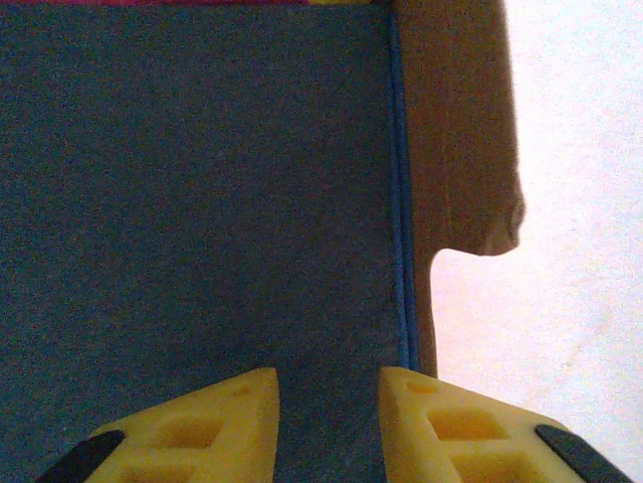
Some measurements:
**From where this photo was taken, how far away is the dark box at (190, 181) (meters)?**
0.098

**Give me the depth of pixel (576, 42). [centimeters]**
12.7

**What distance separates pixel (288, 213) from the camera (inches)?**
4.1

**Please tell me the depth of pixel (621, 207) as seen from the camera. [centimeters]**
13.8

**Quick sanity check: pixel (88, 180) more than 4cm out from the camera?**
Yes

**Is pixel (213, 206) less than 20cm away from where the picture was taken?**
Yes

